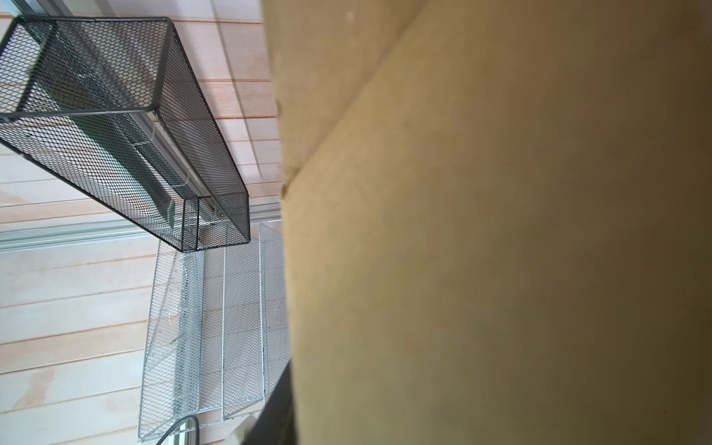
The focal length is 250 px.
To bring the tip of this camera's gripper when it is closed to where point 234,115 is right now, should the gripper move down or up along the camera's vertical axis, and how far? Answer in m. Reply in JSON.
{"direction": "up", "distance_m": 0.207}

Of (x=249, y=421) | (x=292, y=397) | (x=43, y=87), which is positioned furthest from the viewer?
(x=43, y=87)

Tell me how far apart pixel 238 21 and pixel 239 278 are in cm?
48.4

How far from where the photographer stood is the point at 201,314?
1.834 feet

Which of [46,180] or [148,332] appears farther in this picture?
[46,180]

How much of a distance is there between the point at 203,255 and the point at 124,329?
21.5cm

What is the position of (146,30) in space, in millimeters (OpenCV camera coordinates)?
(-180, -165, 233)

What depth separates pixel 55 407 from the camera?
494mm

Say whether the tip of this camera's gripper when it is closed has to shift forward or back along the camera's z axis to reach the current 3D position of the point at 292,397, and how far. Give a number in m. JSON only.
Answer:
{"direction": "back", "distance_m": 0.025}

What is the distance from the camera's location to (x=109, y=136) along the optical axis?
277mm

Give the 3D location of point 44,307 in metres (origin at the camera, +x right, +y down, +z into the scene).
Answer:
(-0.650, 0.186, 0.549)

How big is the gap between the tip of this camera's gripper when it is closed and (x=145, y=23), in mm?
317

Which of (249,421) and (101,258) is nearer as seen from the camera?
(249,421)

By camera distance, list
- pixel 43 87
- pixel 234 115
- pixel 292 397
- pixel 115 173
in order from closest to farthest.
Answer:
pixel 292 397 < pixel 43 87 < pixel 115 173 < pixel 234 115

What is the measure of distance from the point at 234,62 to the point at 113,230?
537mm

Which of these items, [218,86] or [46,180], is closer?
[218,86]

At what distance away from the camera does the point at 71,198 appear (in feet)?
1.693

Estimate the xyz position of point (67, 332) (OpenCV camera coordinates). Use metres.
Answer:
(-0.587, 0.233, 0.539)

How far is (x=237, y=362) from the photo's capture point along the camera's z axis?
53.8 cm

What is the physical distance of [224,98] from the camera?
1.242 ft

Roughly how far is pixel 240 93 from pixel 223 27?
0.089 metres

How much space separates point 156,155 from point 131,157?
6.4 centimetres

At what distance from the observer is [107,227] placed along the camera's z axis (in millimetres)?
602

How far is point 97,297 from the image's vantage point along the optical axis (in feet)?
1.862

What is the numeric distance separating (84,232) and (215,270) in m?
0.320

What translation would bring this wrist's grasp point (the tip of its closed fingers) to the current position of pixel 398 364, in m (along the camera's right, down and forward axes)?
(0.017, -0.014, -0.029)

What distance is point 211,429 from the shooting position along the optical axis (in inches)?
19.84
